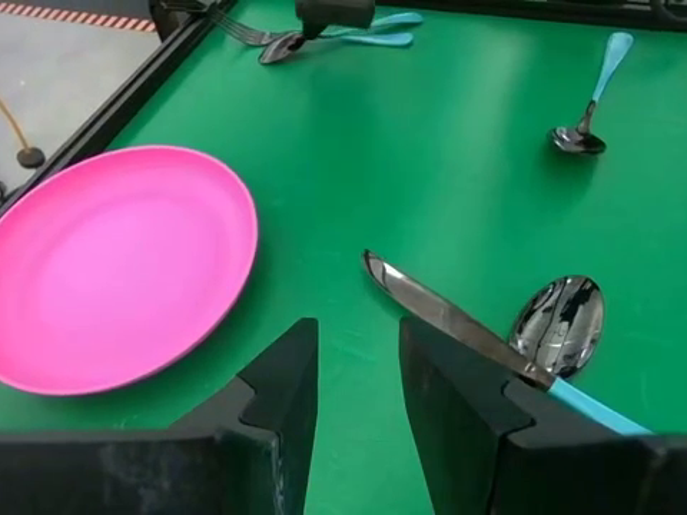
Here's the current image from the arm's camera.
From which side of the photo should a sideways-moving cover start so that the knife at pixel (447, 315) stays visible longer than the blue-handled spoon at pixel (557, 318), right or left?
right
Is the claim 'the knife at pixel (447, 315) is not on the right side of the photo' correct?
no
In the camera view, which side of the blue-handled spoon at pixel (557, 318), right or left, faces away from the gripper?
right
